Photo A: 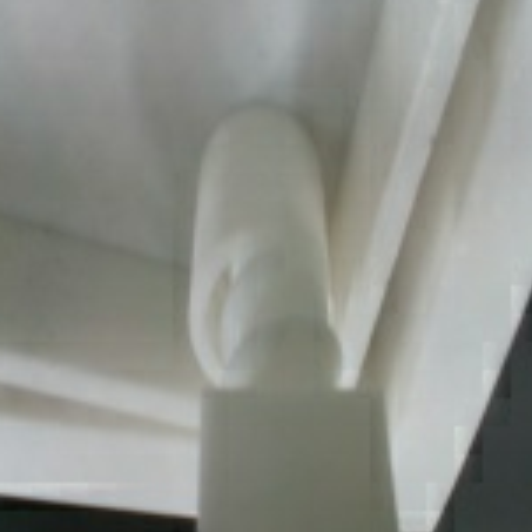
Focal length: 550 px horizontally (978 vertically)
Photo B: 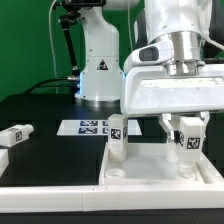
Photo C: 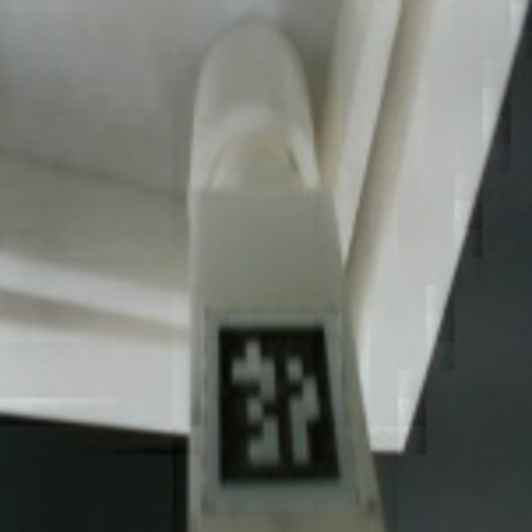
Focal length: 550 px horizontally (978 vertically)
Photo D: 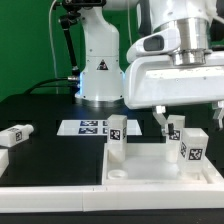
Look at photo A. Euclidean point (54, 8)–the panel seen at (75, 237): 3.8 cm.
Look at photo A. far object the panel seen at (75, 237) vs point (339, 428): The panel seen at (75, 237).
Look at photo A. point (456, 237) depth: 11.7 cm.
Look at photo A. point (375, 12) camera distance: 12.8 cm.
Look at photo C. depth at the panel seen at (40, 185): 15.8 cm.
